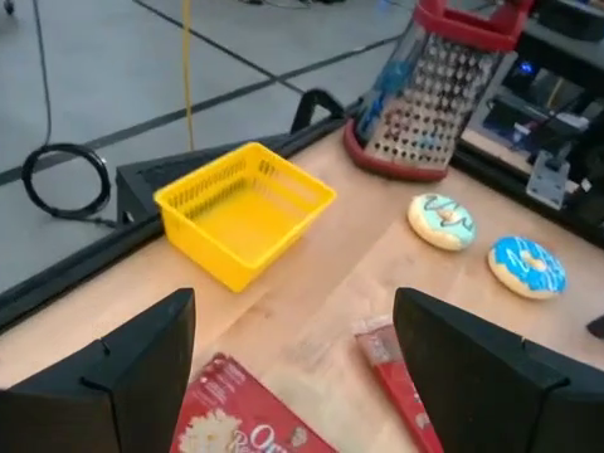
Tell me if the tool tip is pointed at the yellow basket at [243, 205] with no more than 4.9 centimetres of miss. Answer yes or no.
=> no
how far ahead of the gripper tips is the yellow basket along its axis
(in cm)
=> The approach depth from the fingertips to the yellow basket is about 33.4 centimetres.
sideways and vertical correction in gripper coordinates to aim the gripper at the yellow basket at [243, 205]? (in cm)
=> In the gripper's frame, pointing the fingers straight at the yellow basket at [243, 205] calls for a shift of 2.5 centimetres left and 7.2 centimetres down.
